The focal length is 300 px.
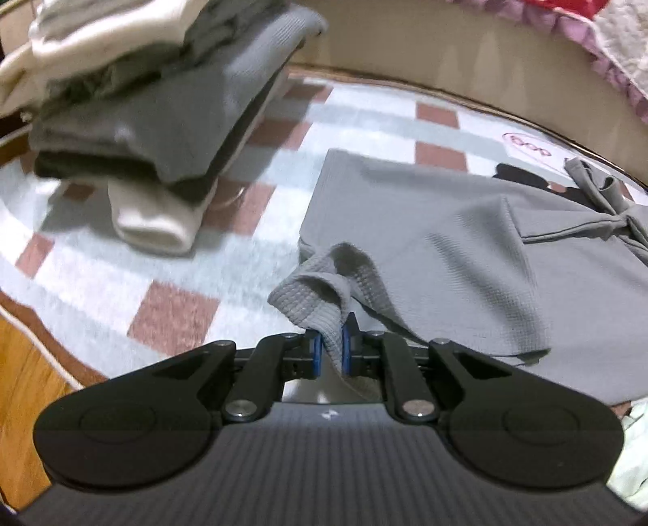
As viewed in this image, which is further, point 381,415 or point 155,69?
point 155,69

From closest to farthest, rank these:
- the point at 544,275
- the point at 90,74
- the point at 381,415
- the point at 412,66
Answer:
1. the point at 381,415
2. the point at 90,74
3. the point at 544,275
4. the point at 412,66

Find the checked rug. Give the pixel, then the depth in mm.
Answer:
(365, 121), 386 mm

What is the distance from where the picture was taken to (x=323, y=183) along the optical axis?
292mm

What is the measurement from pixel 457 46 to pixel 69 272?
0.628 m

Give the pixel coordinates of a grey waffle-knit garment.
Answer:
(446,243)

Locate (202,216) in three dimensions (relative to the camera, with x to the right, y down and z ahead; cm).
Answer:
(-11.4, -3.9, 27.0)

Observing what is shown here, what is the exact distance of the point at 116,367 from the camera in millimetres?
191

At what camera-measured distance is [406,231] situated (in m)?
0.260

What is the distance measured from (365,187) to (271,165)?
0.108 m

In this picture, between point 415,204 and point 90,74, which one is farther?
point 415,204

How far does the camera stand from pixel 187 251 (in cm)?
25.7

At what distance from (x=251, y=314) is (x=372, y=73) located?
0.488 metres

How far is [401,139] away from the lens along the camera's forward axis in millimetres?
364

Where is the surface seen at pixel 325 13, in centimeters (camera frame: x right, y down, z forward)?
(0.1, -43.4, 41.9)

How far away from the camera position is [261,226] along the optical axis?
0.276 m

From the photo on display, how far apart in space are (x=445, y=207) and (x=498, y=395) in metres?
0.246

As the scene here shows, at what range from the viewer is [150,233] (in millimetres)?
239

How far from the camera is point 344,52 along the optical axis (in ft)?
1.560
